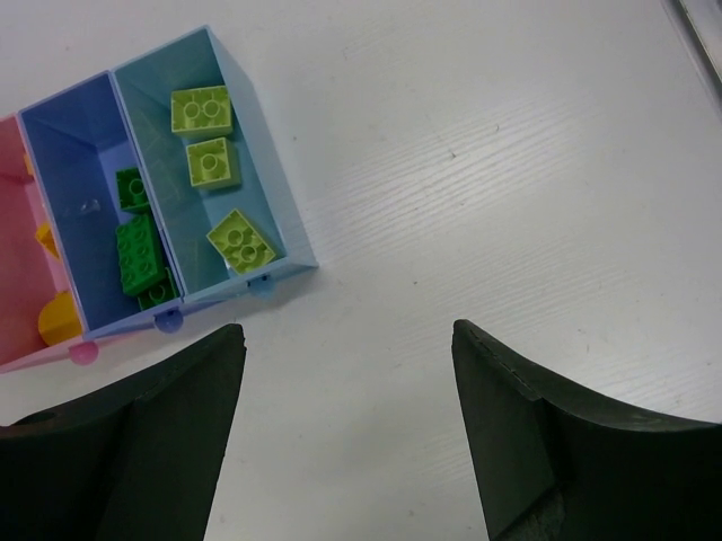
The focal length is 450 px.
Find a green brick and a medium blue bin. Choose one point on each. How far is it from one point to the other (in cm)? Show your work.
Green brick: at (234, 237), depth ≈ 33.3 cm
Medium blue bin: at (194, 61), depth ≈ 31.1 cm
Offset across the image ≈ 12.4 cm
Depth offset = 33.3 - 31.1 = 2.2 cm
Total distance = sqrt(offset across the image^2 + depth offset^2) = sqrt(12.4^2 + 2.2^2) = 12.6 cm
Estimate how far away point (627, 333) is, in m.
0.313
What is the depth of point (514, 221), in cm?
32.5
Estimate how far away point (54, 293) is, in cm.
36.9
